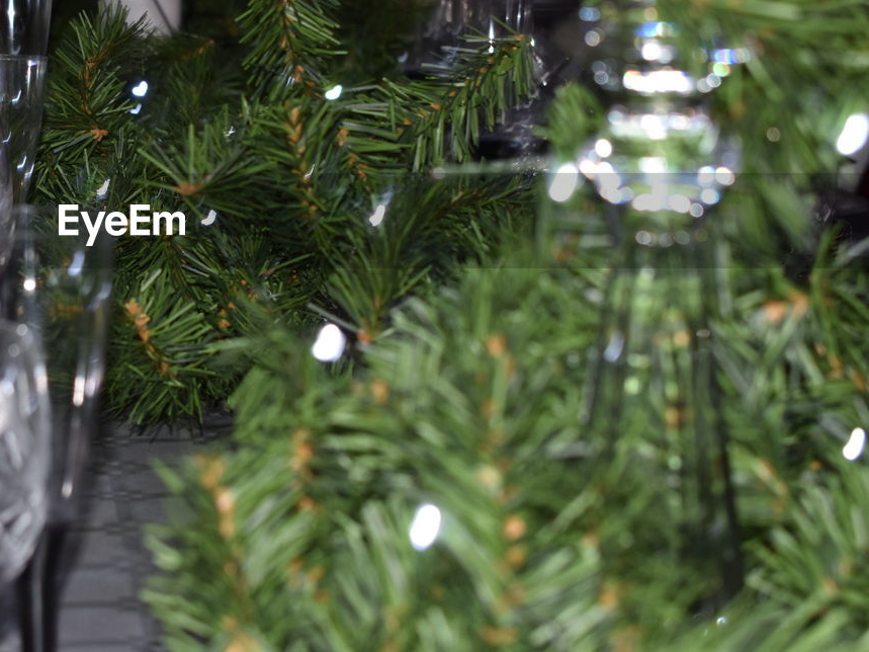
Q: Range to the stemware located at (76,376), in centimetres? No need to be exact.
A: Roughly 76 centimetres.
